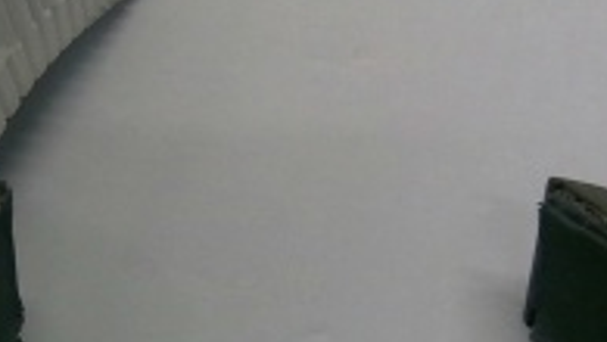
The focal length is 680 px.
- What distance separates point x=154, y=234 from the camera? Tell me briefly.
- The distance between the lens and point x=154, y=234 is 11.4 cm.
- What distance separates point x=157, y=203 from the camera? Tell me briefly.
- The distance between the lens and point x=157, y=203 is 11.8 cm.
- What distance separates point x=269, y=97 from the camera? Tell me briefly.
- The distance between the lens and point x=269, y=97 is 13.6 cm.
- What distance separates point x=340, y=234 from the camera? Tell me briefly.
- The distance between the lens and point x=340, y=234 is 11.6 cm.
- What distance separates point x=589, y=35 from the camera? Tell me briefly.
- The distance between the lens and point x=589, y=35 is 15.1 cm.
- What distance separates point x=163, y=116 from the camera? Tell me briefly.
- The distance between the lens and point x=163, y=116 is 13.2 cm.
